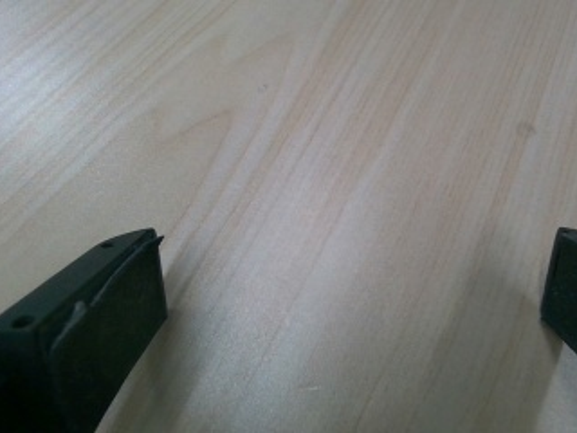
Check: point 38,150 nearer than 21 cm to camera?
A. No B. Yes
B. Yes
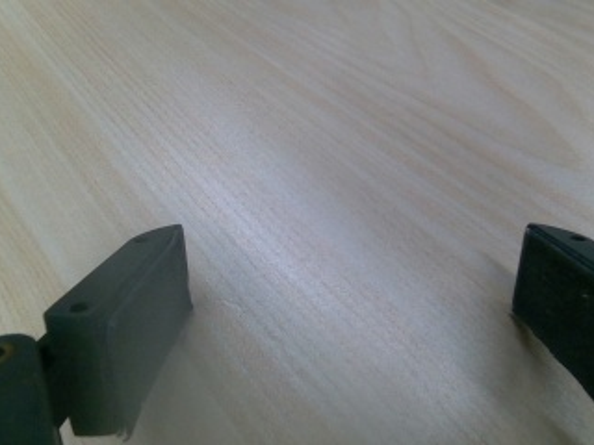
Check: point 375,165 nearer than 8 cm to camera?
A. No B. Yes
A. No
